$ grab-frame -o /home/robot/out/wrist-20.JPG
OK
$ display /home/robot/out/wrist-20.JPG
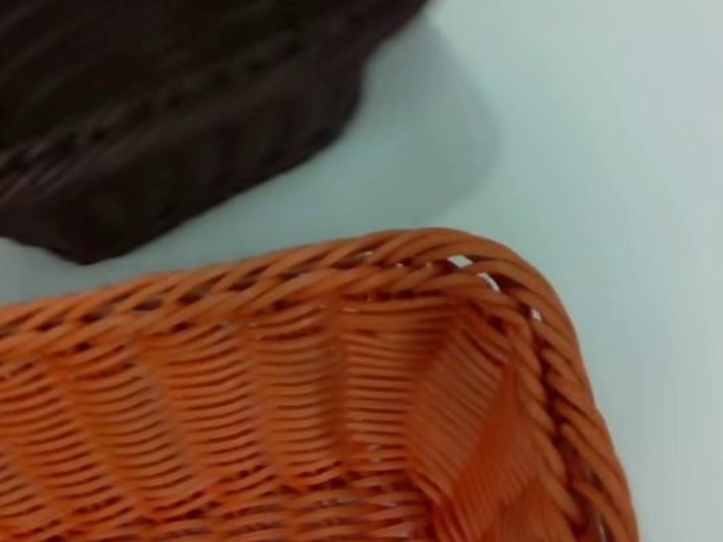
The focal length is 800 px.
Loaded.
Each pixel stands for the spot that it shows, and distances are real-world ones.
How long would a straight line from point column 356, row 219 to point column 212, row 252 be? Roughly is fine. About 0.05 m
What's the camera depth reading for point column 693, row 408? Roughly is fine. About 0.25 m
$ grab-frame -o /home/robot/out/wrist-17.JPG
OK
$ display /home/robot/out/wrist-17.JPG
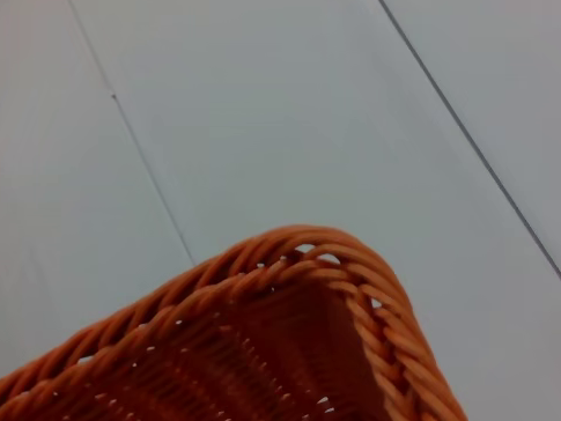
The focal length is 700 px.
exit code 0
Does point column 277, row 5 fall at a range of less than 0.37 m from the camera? No
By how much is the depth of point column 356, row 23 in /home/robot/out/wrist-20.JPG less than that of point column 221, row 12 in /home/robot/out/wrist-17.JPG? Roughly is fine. 0.44 m
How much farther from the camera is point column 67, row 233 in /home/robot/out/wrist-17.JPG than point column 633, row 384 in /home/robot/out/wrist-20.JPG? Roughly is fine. 0.45 m
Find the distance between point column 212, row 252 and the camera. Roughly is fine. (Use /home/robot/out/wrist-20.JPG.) About 0.28 m
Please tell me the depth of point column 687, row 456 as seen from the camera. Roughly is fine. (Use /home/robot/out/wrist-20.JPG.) About 0.25 m
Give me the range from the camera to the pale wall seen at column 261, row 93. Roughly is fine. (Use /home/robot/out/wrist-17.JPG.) About 0.62 m
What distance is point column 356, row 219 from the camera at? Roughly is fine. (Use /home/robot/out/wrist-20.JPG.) About 0.28 m
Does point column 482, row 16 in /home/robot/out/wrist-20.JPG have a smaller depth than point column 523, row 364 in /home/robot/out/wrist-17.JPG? Yes
